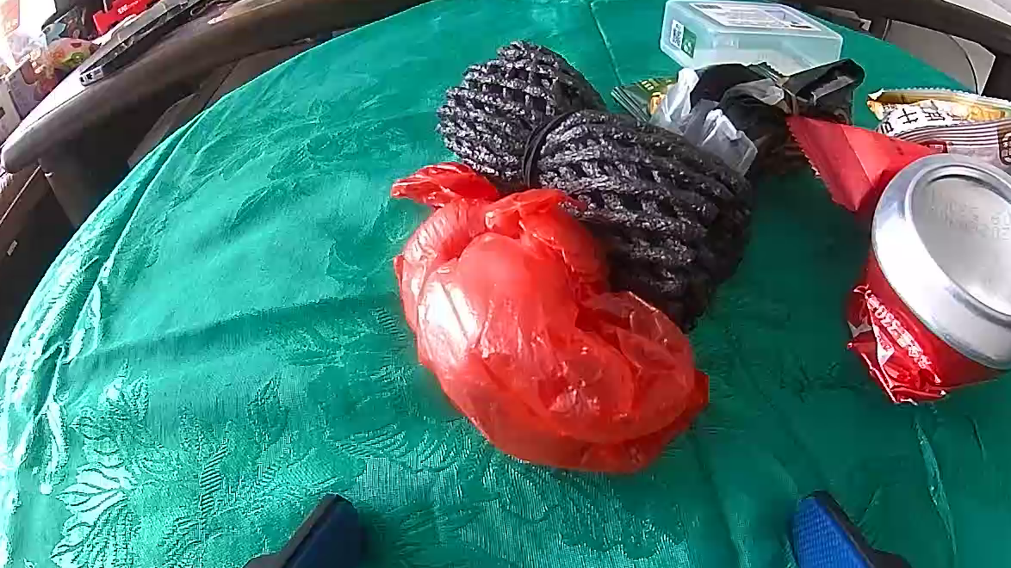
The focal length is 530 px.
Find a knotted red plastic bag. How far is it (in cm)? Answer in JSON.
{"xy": [567, 371], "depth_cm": 9.7}
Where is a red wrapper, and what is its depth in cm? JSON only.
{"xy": [848, 157], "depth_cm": 13.7}
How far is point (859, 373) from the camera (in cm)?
13.3
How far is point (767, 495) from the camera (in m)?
0.11
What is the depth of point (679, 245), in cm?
11.9
